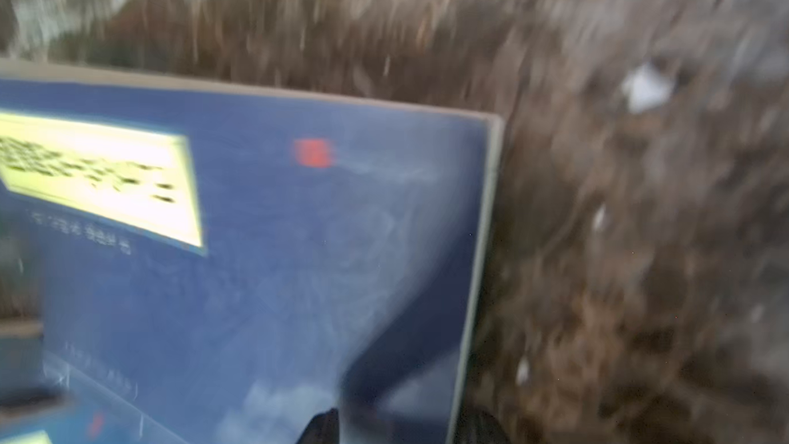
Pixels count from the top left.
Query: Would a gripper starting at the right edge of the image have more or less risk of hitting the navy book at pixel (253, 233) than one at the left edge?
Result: less
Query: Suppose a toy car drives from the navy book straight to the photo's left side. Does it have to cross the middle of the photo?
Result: no
